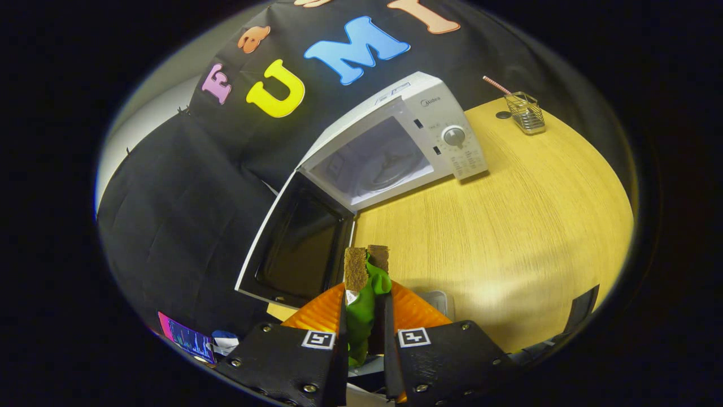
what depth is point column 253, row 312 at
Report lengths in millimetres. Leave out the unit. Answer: 744
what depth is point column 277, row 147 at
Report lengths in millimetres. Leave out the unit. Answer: 877
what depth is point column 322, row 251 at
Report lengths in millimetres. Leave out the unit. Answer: 386
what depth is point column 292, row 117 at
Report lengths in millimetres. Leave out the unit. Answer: 728
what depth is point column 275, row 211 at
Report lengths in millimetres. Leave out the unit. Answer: 324
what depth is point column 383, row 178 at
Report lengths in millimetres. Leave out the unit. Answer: 503
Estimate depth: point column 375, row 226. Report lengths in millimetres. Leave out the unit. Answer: 472
